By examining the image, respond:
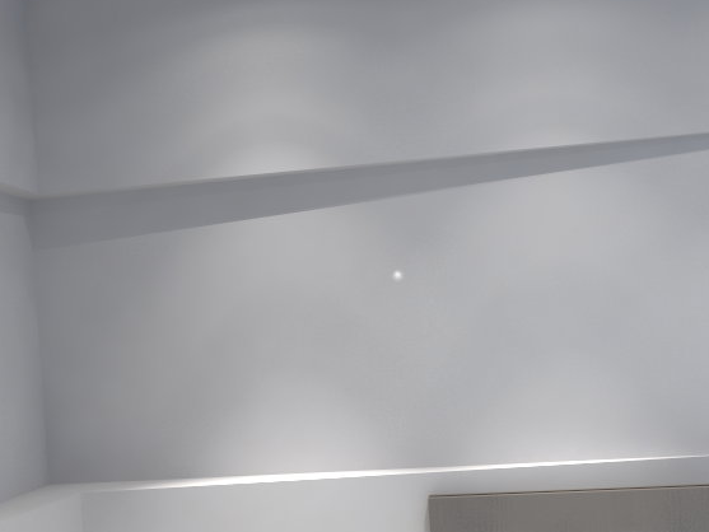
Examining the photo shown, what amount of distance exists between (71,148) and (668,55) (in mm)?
2135

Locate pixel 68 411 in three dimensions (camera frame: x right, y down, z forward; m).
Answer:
(-1.09, 0.56, 4.22)

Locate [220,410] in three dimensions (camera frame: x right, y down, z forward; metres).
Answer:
(-0.50, 0.54, 4.16)

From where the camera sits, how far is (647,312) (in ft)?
13.2

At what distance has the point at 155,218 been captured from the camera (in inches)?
166

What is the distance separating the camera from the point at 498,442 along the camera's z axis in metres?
4.05

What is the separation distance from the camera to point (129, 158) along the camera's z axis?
4.14m

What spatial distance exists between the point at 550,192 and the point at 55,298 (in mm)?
1874

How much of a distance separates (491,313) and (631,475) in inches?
28.7

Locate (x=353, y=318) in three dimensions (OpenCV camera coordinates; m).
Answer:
(-0.01, 0.19, 4.12)

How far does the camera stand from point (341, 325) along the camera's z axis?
4.13m

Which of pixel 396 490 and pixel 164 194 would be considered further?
pixel 164 194

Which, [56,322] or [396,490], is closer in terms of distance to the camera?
[396,490]

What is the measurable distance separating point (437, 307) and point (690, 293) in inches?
33.9

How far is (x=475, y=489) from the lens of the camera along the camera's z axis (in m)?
3.93

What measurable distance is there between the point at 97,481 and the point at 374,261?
52.8 inches

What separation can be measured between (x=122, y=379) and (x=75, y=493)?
0.49 metres

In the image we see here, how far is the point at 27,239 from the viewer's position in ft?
13.8

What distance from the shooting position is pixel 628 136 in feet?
13.2

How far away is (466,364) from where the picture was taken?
408 cm
